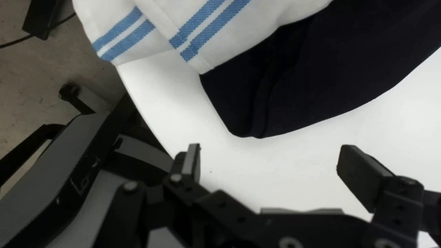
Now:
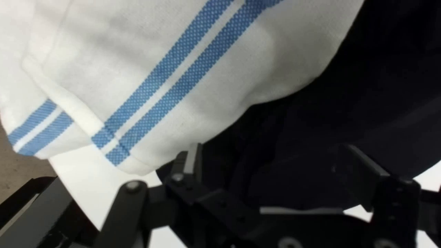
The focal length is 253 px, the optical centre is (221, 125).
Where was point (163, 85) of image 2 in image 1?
[225, 2]
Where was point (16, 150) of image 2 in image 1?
[99, 55]
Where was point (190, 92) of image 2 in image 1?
[244, 7]
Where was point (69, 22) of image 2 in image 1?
out of view
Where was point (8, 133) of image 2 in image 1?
[92, 41]
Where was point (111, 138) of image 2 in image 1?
[184, 41]
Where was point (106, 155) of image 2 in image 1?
[180, 53]
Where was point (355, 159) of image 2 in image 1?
on the gripper
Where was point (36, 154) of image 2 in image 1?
[113, 59]
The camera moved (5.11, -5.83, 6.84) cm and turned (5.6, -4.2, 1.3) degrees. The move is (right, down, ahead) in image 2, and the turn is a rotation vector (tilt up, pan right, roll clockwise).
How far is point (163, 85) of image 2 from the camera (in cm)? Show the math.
Match in image 1: (225, 2)
Lens distortion: small
With the camera's turn undone = (225, 2) rotated by (-5.6, 4.2, -1.3) degrees = (241, 31)
Shift in x = 241 - 163 = 78 px
Pixels from centre = 241 - 221 = 20 px
Depth = (focal length · move right - pixels from centre · move ahead) / shift = (253 · 5.11 - 20 · 6.84) / 78 = (1292.83 - 136.8) / 78 = 1156.03 / 78 = 14.8 cm
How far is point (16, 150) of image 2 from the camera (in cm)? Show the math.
Match in image 1: (99, 55)
Lens distortion: small
With the camera's turn undone = (99, 55) rotated by (-5.6, 4.2, -1.3) degrees = (122, 85)
Shift in x = 122 - 16 = 106 px
Pixels from centre = 122 - 221 = -99 px
Depth = (focal length · move right - pixels from centre · move ahead) / shift = (253 · 5.11 - (-99) · 6.84) / 106 = (1292.83 - (-677.16)) / 106 = 1969.99 / 106 = 18.6 cm
